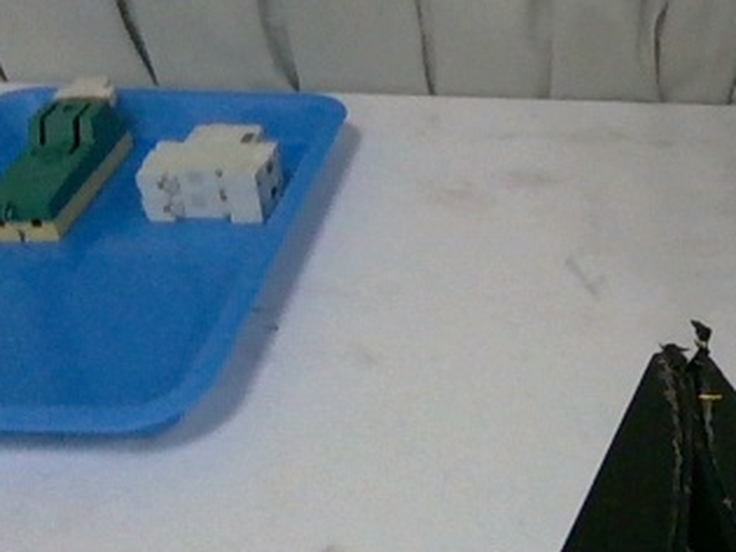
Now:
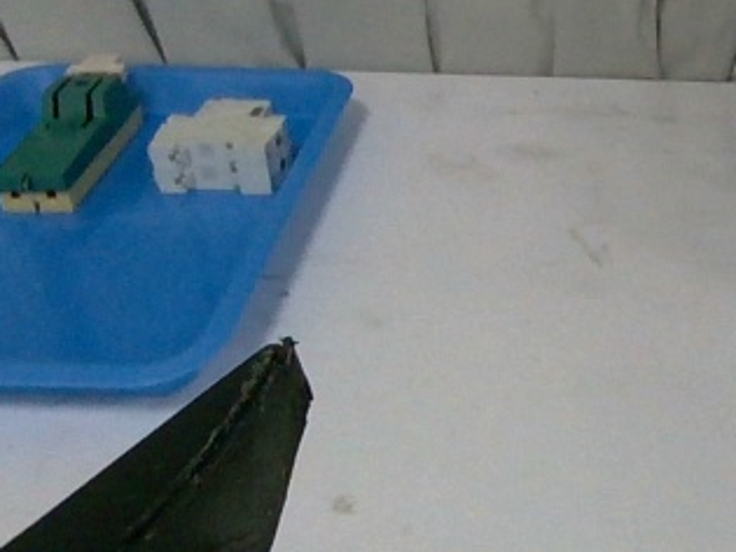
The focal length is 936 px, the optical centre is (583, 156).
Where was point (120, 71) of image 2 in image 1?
[108, 95]
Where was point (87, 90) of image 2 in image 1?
[75, 114]
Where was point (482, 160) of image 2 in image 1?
[478, 186]
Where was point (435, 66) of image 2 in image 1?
[431, 89]
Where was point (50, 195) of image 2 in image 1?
[35, 224]
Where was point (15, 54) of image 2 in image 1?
[3, 76]
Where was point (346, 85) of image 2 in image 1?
[340, 109]
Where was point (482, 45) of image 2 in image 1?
[478, 67]
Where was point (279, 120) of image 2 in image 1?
[270, 146]
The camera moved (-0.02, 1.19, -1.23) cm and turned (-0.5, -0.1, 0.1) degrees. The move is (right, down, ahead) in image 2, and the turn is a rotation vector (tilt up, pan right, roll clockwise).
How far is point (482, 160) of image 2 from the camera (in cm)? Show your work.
Match in image 1: (478, 186)
Lens distortion: small
Corrected for the turn = (478, 186) rotated by (0.5, 0.1, -0.1) degrees = (480, 178)
Parallax in y = 178 - 160 = 18 px
Pixels from centre = 178 - 156 = 22 px
Depth = (focal length * move down - pixels from centre * move ahead) / parallax = (936 * 1.19 - 22 * (-1.23)) / 18 = (1113.84 - (-27.06)) / 18 = 1140.9 / 18 = 63.4 cm
